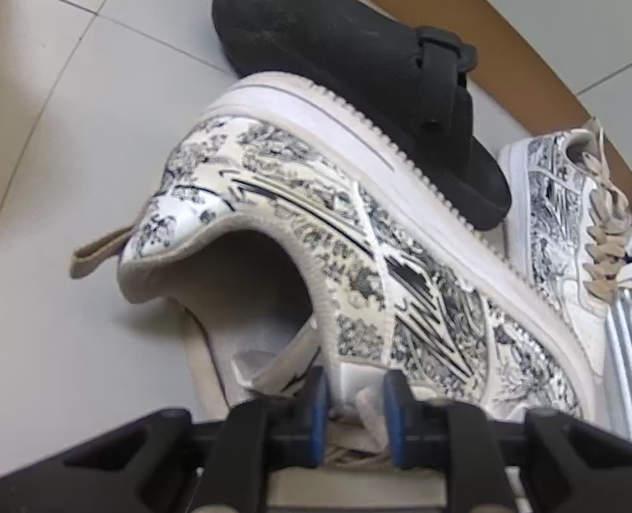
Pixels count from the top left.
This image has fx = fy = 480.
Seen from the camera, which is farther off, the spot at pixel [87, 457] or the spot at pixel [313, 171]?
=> The spot at pixel [313, 171].
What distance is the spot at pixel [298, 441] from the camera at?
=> Approximately 3.5 inches.
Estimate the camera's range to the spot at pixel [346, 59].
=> Approximately 11.3 inches.
